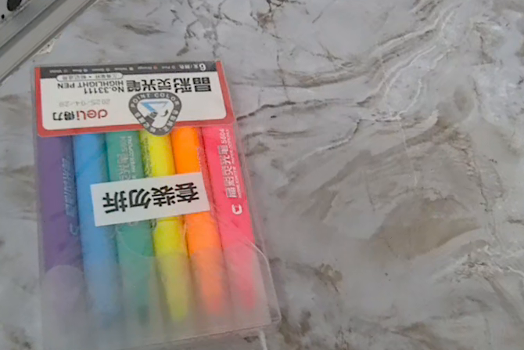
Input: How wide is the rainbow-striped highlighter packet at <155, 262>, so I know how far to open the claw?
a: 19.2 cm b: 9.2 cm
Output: b
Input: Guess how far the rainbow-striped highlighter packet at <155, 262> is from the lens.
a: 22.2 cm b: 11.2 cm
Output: a
